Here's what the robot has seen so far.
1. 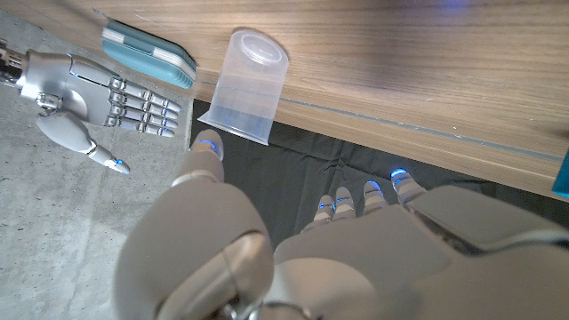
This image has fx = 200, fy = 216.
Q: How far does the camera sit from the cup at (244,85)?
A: Approximately 20.3 cm
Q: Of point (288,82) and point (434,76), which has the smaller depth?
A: Point (434,76)
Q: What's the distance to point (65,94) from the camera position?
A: Approximately 29.0 cm
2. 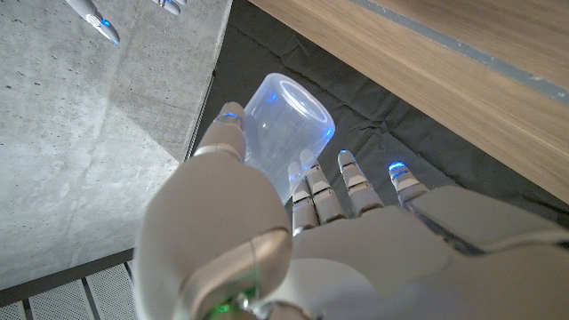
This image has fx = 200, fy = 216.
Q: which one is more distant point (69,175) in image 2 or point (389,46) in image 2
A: Point (69,175) in image 2
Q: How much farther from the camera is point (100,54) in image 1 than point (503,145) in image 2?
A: 25.9 cm
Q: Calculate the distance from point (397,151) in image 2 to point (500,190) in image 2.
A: Approximately 21.7 cm
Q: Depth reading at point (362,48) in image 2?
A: Approximately 35.7 cm
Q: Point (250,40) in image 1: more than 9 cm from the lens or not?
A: Yep
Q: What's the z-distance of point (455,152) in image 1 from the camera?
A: Approximately 34.6 cm
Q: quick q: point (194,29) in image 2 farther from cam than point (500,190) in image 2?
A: Yep
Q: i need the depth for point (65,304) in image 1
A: Approximately 73.3 cm
